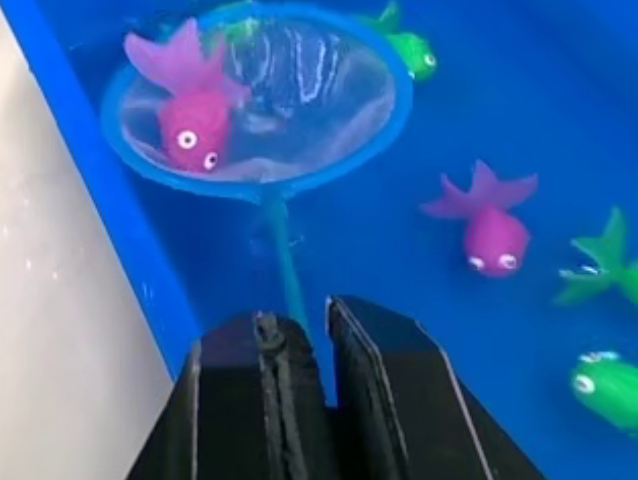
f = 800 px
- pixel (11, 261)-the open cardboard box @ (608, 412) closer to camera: No open cardboard box in this image.
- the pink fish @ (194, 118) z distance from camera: 0.198 m.
